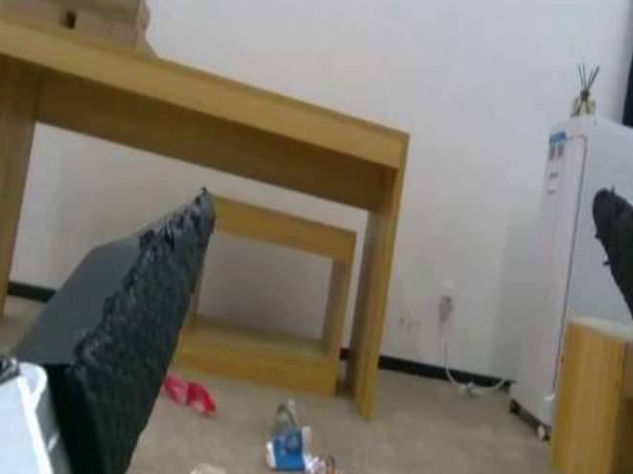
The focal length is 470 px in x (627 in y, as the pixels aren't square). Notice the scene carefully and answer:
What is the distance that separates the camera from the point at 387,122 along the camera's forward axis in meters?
2.253

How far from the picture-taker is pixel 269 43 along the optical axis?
2.175 metres

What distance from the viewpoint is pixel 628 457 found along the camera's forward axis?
151.6 cm

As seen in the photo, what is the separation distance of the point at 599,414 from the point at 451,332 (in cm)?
93.7

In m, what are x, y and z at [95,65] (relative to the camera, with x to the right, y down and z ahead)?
(-0.685, -0.405, 1.516)

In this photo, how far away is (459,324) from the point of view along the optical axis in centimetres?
232.3

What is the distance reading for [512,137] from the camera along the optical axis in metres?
2.333

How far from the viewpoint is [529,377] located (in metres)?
1.928

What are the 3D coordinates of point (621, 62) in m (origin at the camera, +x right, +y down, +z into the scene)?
(1.711, -0.735, 2.393)

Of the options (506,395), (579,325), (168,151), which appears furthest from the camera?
(506,395)

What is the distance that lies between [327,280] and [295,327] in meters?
0.223

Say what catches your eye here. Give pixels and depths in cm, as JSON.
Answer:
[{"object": "red wrapper", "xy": [190, 394], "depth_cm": 142.9}]

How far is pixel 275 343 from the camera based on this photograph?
188.7 cm

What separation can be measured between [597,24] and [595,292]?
1.272m

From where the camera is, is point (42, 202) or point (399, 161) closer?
point (399, 161)

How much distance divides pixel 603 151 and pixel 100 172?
213.0cm

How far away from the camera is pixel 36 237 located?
2094mm
